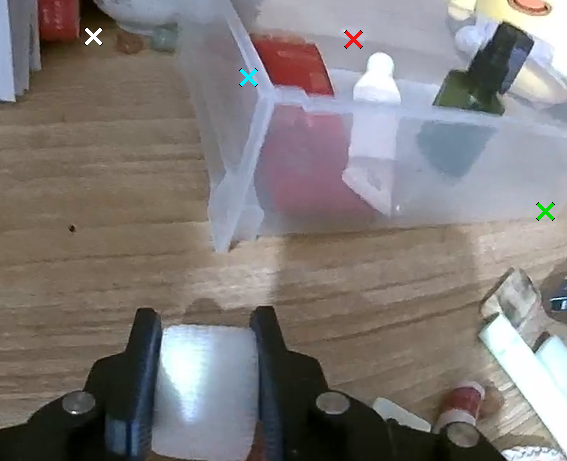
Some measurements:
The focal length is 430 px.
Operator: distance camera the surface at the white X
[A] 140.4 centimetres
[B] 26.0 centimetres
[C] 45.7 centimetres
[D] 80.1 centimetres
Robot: [B]
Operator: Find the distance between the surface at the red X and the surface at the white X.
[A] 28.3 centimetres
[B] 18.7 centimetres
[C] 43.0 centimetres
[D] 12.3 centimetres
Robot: [B]
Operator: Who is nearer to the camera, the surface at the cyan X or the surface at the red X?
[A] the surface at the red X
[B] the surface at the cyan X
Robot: [B]
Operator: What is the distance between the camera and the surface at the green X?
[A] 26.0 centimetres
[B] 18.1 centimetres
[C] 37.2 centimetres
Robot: [A]
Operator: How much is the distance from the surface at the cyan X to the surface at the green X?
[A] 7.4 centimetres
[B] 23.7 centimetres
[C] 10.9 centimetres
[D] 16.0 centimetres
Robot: [B]
